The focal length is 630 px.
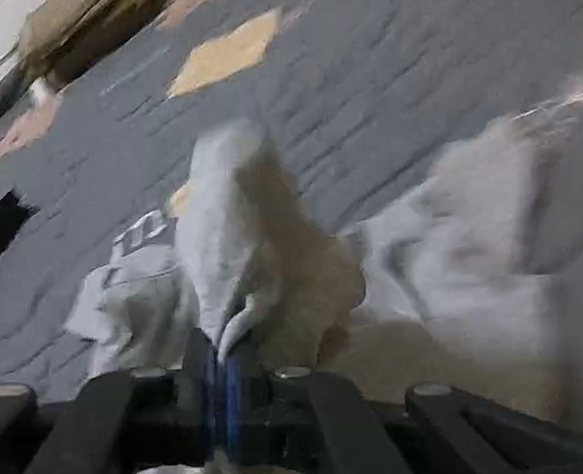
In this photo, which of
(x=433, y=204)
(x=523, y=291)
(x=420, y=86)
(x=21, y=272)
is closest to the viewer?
(x=523, y=291)

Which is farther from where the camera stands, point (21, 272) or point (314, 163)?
point (21, 272)

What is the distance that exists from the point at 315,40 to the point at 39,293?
474mm

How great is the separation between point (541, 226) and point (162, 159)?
0.55 meters

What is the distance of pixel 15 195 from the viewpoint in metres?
0.96

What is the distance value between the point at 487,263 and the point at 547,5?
0.30 metres

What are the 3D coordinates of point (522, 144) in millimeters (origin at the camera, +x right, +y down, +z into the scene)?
(165, -63, 431)

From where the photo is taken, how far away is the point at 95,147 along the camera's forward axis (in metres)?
1.03

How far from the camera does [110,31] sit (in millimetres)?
1478

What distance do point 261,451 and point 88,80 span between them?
1.45 meters

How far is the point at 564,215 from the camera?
1.211 feet

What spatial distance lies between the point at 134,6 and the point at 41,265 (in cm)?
91.4

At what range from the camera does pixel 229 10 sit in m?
1.16

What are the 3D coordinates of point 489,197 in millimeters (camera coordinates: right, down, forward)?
(133, -25, 413)

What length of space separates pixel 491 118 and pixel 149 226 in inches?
15.17

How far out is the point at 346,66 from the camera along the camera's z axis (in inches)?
27.32

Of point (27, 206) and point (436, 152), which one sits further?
point (27, 206)

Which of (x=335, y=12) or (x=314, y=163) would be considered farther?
(x=335, y=12)

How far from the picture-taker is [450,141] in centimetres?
49.1

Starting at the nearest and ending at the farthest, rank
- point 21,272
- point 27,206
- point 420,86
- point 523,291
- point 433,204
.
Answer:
point 523,291 → point 433,204 → point 420,86 → point 21,272 → point 27,206

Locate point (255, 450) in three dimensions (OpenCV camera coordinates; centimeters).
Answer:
(-0.5, 3.4, 9.7)

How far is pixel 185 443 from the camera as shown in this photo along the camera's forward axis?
95 millimetres

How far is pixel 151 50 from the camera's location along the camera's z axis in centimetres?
127.1
